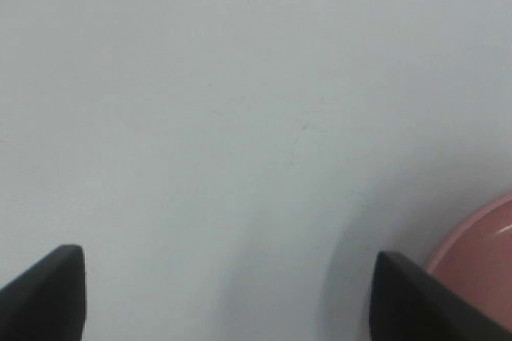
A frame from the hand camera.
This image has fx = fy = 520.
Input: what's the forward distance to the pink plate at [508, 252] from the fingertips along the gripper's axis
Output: 5.0 inches forward.
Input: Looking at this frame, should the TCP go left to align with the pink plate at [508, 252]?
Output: No.
